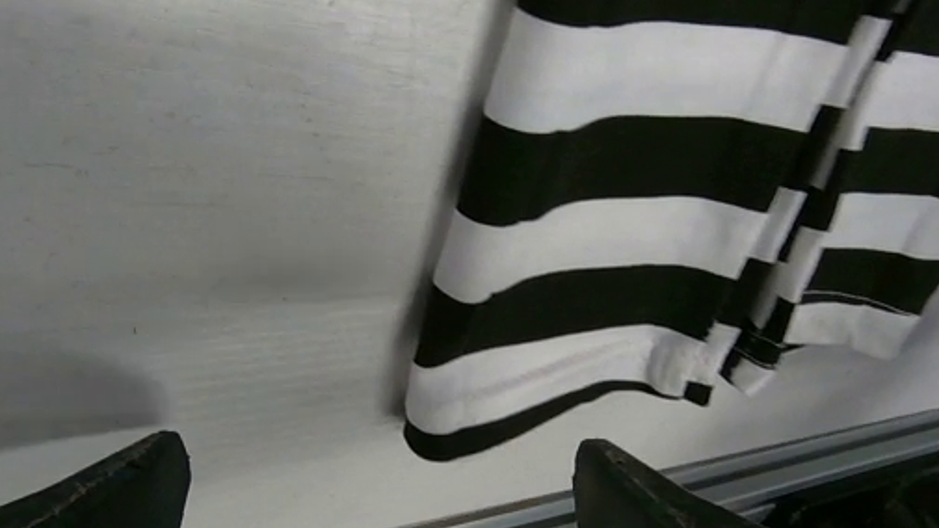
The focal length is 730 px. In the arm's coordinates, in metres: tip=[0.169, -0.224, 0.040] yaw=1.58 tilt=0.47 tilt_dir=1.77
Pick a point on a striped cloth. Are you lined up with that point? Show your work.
Striped cloth: pixel (674, 170)
Going straight down, the gripper lands at: (324, 364)
Error right in the image ≈ 0.085 m
Error up in the image ≈ 0.032 m
Image right, in the arm's axes = (cos(yaw), sin(yaw)) = (cos(1.58), sin(1.58)) = (-0.009, 1.000)
Image up, in the arm's axes = (-sin(yaw), cos(yaw)) = (-1.000, -0.009)
Move = error right * image right + error up * image up = 0.085 * (-0.009, 1.000) + 0.032 * (-1.000, -0.009) = (-0.033, 0.085) m
Target = tip + move = (0.169, -0.224) + (-0.033, 0.085) = (0.136, -0.139) m
Length of the move = sqrt((-0.033)^2 + 0.085^2) = 0.091 m
Lined up (within 0.02 m)? 0.091 >= 0.02, so no
